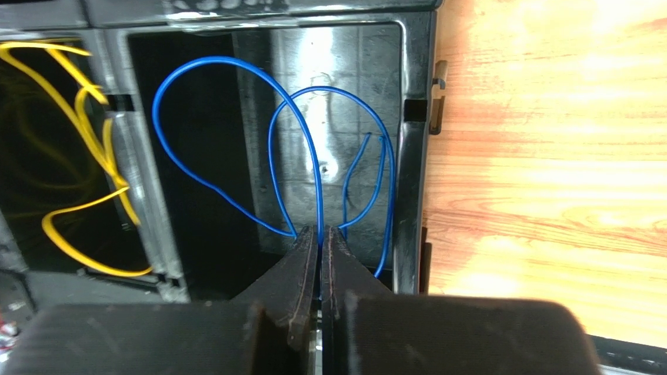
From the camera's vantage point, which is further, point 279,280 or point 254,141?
point 254,141

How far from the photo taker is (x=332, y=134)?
0.212 metres

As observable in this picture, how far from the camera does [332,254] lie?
0.110 m

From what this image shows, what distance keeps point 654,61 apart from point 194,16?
0.181m

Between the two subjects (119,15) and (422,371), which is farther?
(119,15)

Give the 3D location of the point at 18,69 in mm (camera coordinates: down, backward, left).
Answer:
(-67, -208, 180)

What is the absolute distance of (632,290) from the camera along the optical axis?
0.203 m

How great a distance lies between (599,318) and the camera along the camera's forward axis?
8.42 inches

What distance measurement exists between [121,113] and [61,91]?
12.4 centimetres

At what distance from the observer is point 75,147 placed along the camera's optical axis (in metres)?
0.250

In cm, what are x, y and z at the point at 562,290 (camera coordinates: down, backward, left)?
(5.8, -21.4, -12.7)

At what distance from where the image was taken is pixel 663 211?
183 millimetres

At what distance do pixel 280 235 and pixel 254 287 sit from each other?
0.546 feet

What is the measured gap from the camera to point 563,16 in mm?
163

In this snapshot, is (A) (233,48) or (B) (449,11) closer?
(B) (449,11)

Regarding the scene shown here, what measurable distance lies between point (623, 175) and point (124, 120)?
0.225 m

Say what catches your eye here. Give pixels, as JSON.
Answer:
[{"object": "blue cable", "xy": [213, 60]}]

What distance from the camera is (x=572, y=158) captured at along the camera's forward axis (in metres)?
0.184
